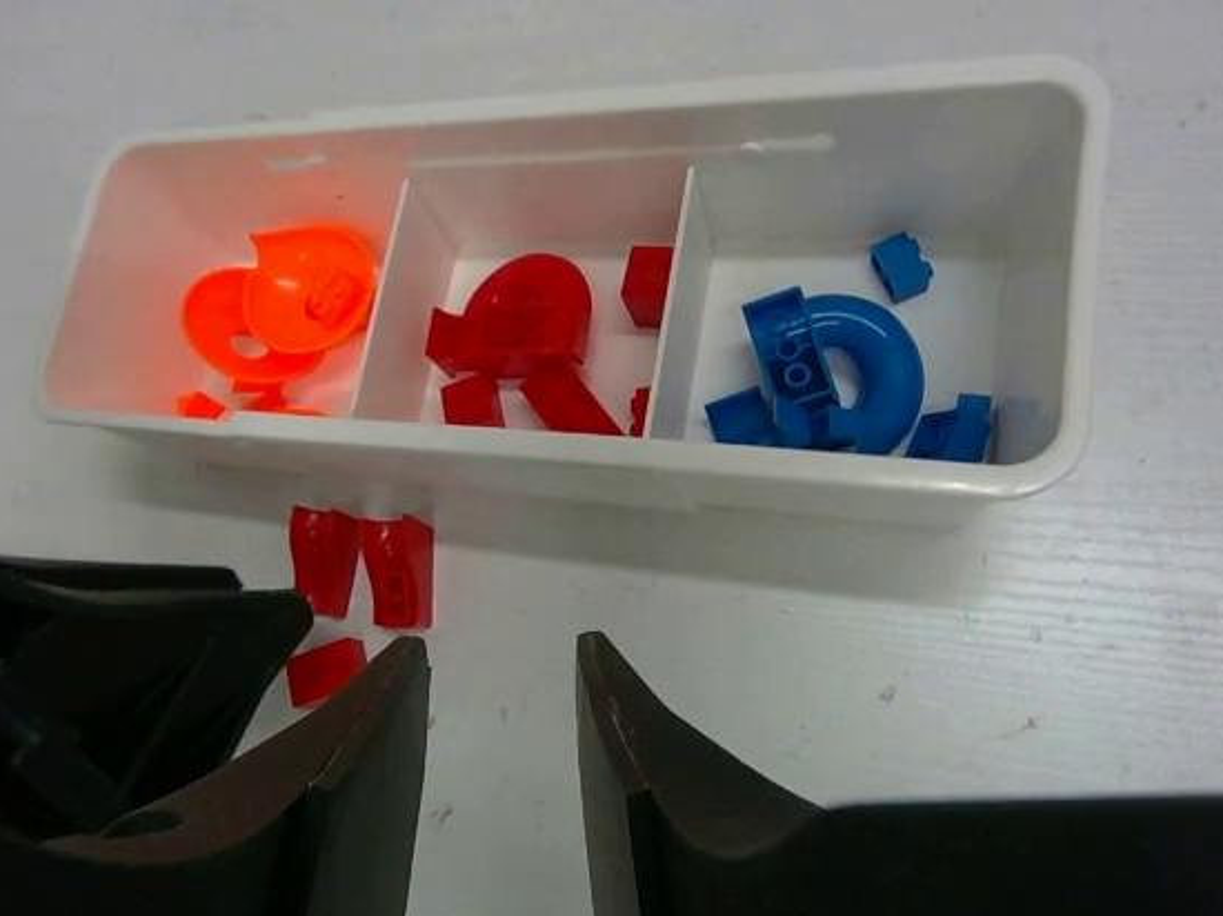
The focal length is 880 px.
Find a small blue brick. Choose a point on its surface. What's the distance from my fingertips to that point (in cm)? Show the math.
Where the fingertips would meet: pixel (500, 654), depth: about 14.9 cm
Small blue brick: pixel (899, 265), depth: about 23.4 cm
Forward = object depth - fingertip depth = 23.4 - 14.9 = 8.5 cm
Right of the fingertips: about 10.4 cm
Down from the fingertips: about -9.3 cm
Total distance = sqrt(forward^2 + right^2 + down^2) = sqrt(8.5^2 + 10.4^2 + (-9.3)^2) = 16.3 cm
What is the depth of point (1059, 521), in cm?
21.8
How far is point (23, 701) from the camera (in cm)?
16.9
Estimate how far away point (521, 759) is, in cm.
25.1
